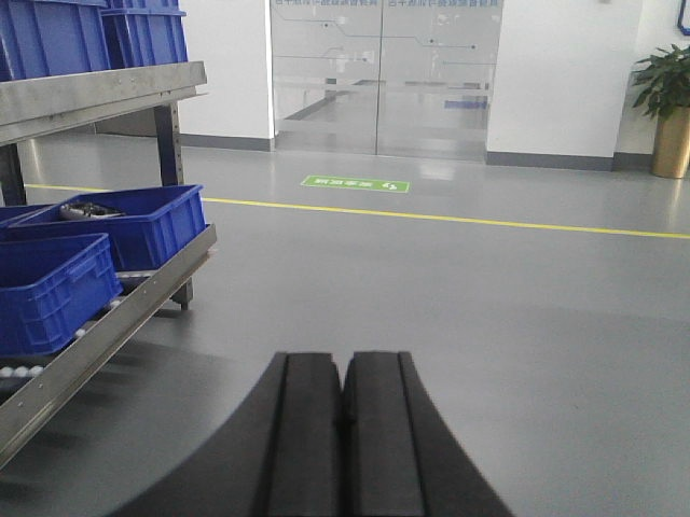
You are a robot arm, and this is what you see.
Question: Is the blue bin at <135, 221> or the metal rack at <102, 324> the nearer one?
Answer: metal rack

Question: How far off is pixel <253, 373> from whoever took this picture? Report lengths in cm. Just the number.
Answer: 164.6

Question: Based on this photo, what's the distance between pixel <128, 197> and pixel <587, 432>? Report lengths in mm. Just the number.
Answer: 1584

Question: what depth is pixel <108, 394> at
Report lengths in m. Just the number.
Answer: 1.561

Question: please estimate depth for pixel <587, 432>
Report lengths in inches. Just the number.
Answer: 56.4

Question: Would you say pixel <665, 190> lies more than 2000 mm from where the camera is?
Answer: yes

